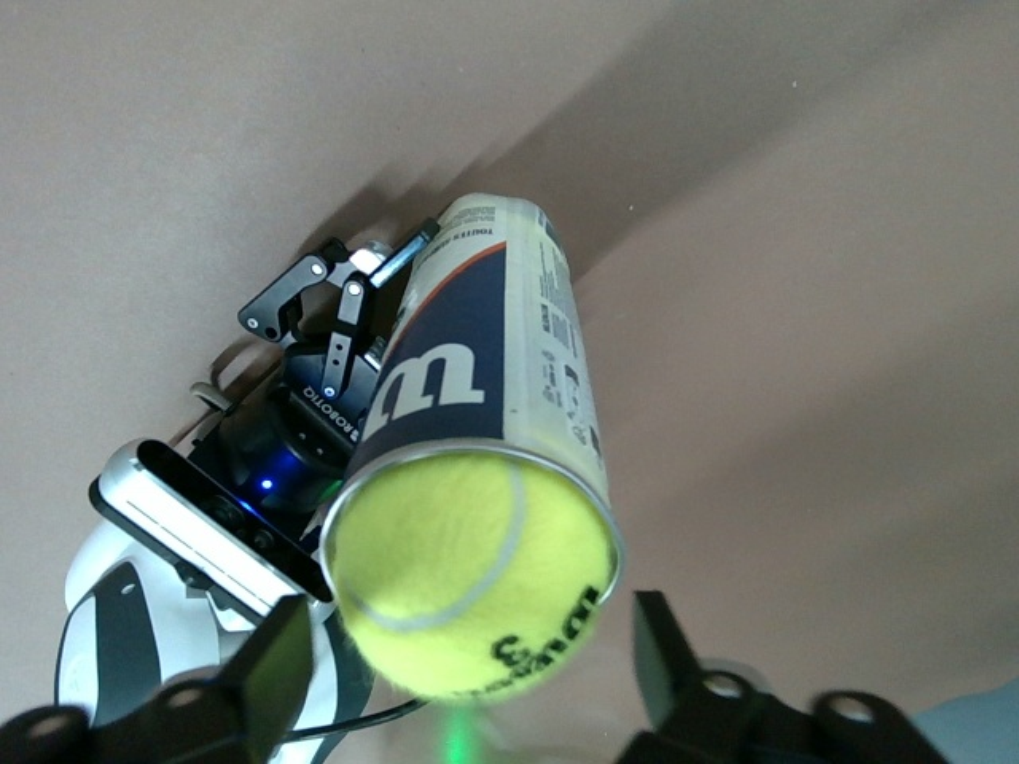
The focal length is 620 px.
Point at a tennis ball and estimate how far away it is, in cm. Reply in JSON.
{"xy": [468, 561], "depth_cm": 14.6}
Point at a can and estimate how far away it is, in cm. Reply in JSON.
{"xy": [486, 309], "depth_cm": 20.0}
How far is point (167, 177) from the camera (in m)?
0.302
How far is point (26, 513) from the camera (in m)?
0.445
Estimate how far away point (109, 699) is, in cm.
31.3
